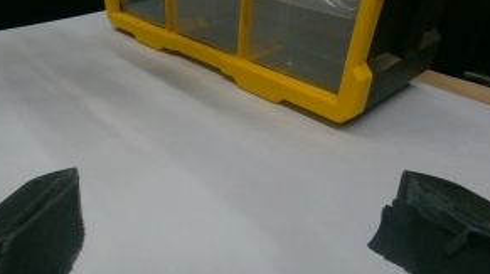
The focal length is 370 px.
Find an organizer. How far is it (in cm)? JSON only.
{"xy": [319, 34], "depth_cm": 29.9}
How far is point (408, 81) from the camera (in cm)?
34.8
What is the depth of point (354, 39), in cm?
26.8
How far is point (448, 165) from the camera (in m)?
0.273
